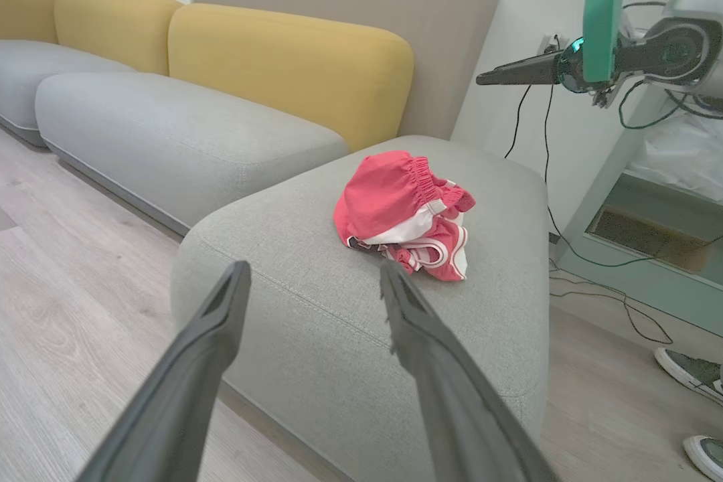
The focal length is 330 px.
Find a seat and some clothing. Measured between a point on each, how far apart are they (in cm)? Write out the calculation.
Seat: at (298, 320), depth ~ 41.4 cm
Clothing: at (399, 207), depth ~ 41.2 cm
Difference across the image ~ 19.1 cm
Depth difference = 41.4 - 41.2 = 0.2 cm
Straight-line distance = sqrt(difference across the image**2 + depth difference**2) = sqrt(19.1**2 + 0.2**2) = 19.1 cm
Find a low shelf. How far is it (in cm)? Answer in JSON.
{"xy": [668, 235], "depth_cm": 110.7}
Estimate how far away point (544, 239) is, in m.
0.683
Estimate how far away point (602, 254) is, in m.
1.189
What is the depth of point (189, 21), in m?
1.483
